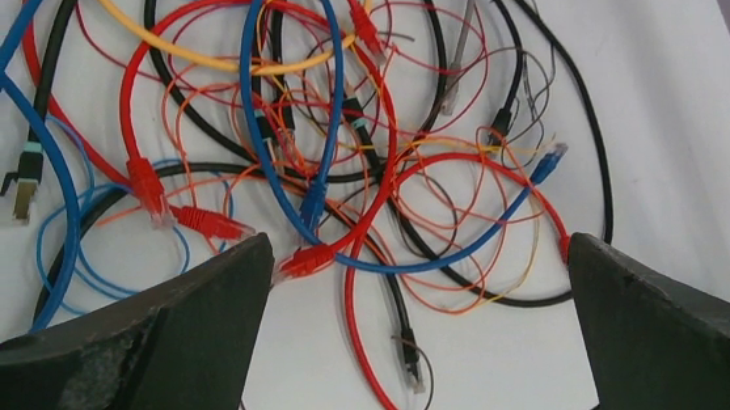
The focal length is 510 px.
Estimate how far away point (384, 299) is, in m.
0.360
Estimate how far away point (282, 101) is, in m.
0.343
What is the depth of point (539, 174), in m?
0.426
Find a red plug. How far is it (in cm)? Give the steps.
Location: (147, 187)
Endpoints: (132, 159), (167, 225)
Apparent size = √((167 - 132)² + (225 - 159)²) = 75 px
Physical size ≈ 4.2 cm
Depth = focal length · physical size / apparent size = 510 · 4.2 / 75 = 28.6 cm
